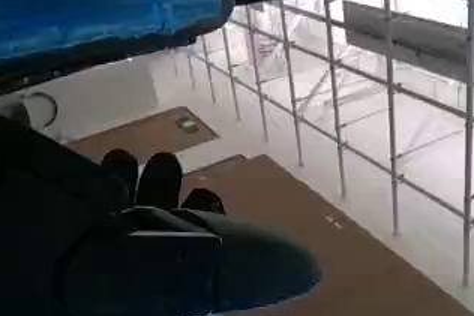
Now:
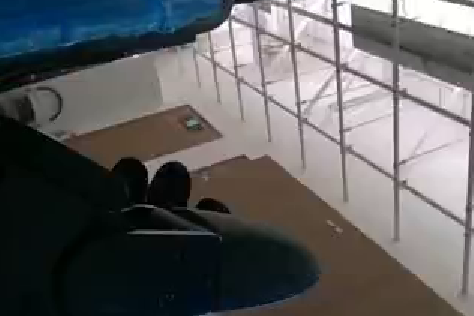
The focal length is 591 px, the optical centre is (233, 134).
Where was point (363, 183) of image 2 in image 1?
[361, 178]
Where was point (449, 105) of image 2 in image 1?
[443, 98]
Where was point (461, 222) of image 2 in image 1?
[459, 214]
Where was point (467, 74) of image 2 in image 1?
[460, 66]
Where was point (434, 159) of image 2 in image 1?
[430, 152]
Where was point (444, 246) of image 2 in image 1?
[444, 238]
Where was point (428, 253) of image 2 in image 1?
[427, 246]
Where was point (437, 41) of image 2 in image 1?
[430, 34]
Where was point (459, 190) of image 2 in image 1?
[457, 182]
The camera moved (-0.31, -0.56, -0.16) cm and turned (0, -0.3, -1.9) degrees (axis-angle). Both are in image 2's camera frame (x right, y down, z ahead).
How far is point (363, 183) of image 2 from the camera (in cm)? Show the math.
In image 1: (361, 178)
Lens distortion: small
Without the rotation = (361, 178) rotated by (0, 0.3, 1.9) degrees = (363, 182)
Disparity in y = 182 - 183 = -1 px, too small to triangulate
Depth by eye: about 352.2 cm
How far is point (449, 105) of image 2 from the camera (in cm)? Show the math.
In image 1: (443, 98)
Lens distortion: small
Without the rotation = (443, 98) rotated by (0, 0.3, 1.9) degrees = (448, 105)
Disparity in x = 448 - 449 = -1 px, too small to triangulate
Depth by eye: about 318.1 cm
